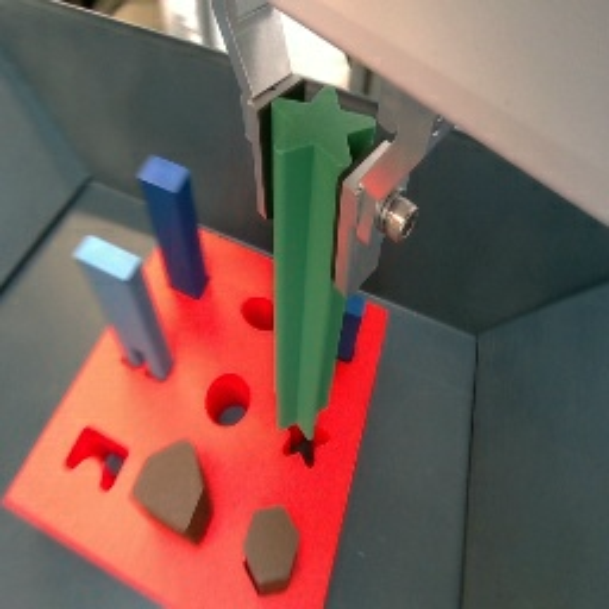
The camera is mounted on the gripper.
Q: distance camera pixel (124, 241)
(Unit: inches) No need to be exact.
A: 17 inches.
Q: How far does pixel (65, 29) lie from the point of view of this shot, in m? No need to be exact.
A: 0.39 metres.
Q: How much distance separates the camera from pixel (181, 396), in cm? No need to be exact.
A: 30 centimetres.
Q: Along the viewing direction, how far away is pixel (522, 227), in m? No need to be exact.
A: 0.33 metres.
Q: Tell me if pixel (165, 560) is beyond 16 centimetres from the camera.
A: Yes.
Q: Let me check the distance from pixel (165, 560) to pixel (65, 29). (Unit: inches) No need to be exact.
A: 16 inches.
